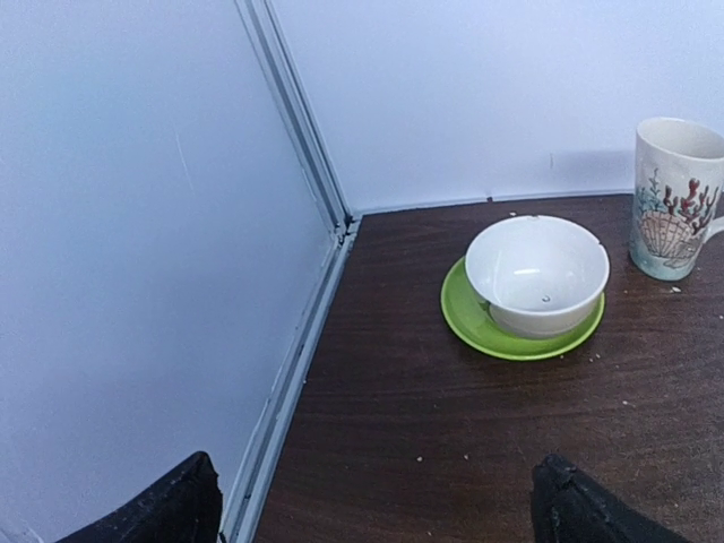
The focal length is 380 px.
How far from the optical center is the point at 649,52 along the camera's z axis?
1.015 feet

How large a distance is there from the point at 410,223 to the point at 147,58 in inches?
13.96

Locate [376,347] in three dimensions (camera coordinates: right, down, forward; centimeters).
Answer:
(0.4, 6.0, 34.9)

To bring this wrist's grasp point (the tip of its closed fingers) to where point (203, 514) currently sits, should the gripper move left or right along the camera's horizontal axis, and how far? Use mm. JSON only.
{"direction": "left", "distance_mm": 46}

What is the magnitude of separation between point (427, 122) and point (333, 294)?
0.245 m

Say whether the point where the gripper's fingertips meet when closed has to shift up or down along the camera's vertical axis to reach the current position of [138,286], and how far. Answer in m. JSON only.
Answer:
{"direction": "up", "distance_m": 0.050}

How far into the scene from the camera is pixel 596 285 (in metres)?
0.254

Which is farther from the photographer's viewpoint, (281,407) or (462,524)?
(281,407)

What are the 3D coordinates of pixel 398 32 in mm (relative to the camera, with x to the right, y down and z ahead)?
(31, -292, 378)

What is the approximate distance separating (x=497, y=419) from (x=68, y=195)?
330 mm

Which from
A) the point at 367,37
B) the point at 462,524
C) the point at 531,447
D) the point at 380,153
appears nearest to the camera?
the point at 462,524

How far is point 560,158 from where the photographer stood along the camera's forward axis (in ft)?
1.440

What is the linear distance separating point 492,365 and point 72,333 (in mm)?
305

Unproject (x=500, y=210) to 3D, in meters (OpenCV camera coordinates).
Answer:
(0.162, -0.090, 0.455)

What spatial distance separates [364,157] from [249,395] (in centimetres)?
34.3

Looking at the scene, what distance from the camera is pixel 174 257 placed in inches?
10.48

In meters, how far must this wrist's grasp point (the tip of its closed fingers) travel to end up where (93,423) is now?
0.191

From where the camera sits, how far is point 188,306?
27.5 centimetres

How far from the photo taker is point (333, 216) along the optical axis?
55.2cm

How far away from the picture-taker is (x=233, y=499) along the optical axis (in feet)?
0.861

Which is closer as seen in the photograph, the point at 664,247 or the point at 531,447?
the point at 531,447

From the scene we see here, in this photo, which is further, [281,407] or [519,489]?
[281,407]

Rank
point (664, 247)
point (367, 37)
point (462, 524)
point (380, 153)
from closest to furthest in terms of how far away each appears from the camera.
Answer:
1. point (462, 524)
2. point (664, 247)
3. point (367, 37)
4. point (380, 153)

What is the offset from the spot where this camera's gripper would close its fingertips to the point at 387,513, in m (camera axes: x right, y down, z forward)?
(0.010, 0.108, 0.141)

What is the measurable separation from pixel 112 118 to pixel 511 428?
1.195ft

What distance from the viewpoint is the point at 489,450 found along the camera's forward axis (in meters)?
0.248

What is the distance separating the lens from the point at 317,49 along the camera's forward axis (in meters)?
0.409
